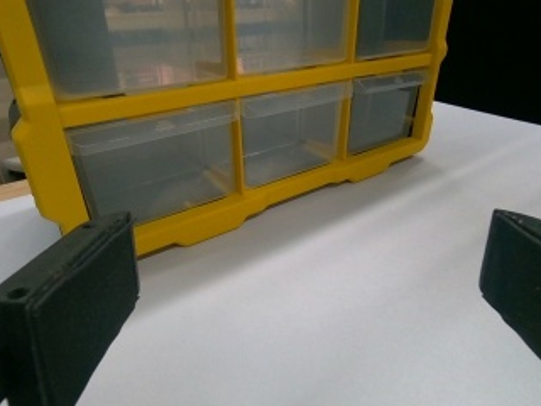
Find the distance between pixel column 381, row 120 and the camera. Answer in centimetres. about 39.7 centimetres
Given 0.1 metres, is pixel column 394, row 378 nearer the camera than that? no
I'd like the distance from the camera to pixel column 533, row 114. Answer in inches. about 35.1 inches
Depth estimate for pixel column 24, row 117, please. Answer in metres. about 0.197 metres
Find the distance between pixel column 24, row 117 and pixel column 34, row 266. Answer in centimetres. about 16.9 centimetres
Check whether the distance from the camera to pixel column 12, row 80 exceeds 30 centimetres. no
